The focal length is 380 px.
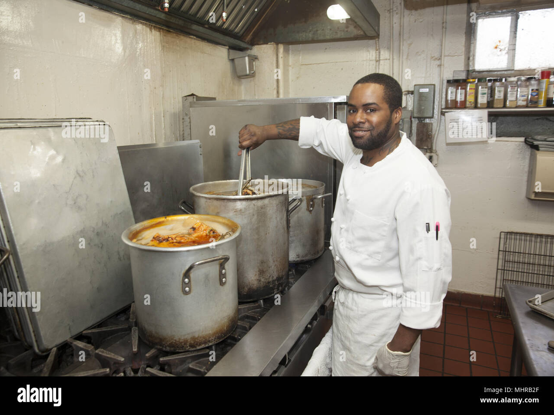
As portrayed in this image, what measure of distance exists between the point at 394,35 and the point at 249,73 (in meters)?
1.47

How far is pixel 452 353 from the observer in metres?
2.96

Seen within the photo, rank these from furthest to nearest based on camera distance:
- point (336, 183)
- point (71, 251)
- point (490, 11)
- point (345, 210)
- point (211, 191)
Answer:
1. point (490, 11)
2. point (336, 183)
3. point (211, 191)
4. point (345, 210)
5. point (71, 251)

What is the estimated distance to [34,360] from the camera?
3.93 ft

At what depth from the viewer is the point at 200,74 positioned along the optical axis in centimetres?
294

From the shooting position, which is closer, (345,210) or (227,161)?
(345,210)

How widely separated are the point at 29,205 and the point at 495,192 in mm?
3720

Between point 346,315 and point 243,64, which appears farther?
point 243,64

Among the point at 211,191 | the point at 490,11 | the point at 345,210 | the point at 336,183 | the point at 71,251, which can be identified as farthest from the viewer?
the point at 490,11

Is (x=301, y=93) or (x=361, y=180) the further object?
(x=301, y=93)

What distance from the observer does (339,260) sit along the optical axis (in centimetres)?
155

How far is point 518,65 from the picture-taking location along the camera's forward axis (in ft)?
11.0

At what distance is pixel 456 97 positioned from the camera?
3.44m

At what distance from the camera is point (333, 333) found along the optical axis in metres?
1.73

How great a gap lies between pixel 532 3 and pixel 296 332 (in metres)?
3.53

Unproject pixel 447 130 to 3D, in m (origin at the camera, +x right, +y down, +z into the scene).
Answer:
(1.62, -0.73, 3.60)

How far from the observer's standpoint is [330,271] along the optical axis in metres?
1.89

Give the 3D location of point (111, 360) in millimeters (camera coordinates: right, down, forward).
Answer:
(-517, 476, 1188)

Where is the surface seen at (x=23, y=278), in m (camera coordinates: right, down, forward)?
(-0.77, 0.22, 1.16)

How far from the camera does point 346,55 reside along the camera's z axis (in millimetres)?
3785

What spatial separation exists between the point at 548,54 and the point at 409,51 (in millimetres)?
1145

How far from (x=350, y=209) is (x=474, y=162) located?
2.69 meters

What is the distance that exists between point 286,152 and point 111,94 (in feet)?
3.44
